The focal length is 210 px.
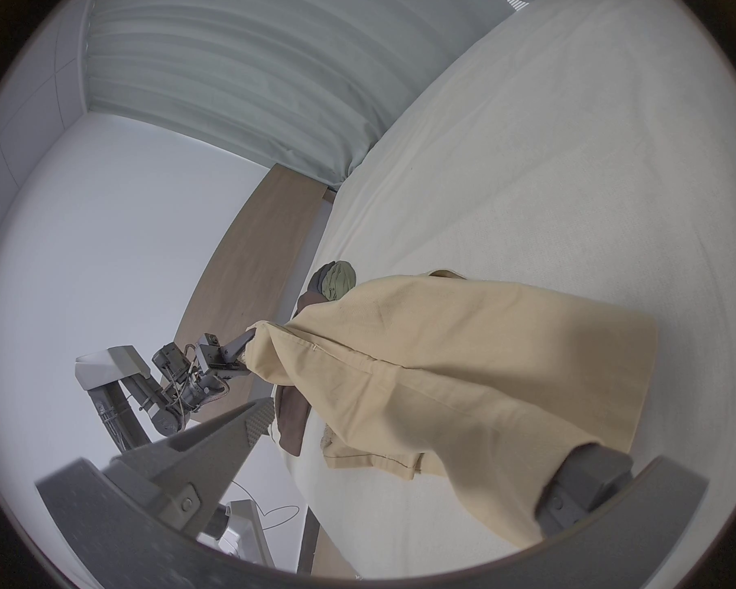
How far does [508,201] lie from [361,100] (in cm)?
110.7

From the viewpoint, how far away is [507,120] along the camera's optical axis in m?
0.216

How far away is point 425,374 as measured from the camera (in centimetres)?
15.2

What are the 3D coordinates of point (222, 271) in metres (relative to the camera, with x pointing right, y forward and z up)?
(-0.691, 0.875, 0.107)

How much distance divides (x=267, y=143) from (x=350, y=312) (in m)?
1.451

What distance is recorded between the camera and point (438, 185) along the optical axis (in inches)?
12.69

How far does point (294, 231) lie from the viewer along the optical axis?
3.672ft

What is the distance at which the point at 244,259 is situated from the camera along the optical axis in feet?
3.087

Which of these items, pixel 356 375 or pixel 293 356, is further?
pixel 293 356

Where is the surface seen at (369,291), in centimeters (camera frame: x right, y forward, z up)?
(0.1, 16.9, 0.3)

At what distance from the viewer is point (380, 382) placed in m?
0.178

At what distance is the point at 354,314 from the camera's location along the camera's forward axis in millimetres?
185

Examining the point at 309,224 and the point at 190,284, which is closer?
the point at 190,284

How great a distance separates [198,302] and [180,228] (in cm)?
45.8

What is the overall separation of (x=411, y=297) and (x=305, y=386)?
144 mm

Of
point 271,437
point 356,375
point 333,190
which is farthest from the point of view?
point 333,190

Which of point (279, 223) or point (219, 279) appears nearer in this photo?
point (219, 279)

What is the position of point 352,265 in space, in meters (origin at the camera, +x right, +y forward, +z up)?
(-0.039, 0.536, 0.076)

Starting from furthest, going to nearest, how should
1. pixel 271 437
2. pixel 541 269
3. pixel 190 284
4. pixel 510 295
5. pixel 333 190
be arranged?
pixel 333 190, pixel 190 284, pixel 271 437, pixel 541 269, pixel 510 295

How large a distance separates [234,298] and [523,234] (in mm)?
1041

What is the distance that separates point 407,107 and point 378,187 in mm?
658

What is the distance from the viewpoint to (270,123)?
3.116 ft

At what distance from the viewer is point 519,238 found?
0.167 meters
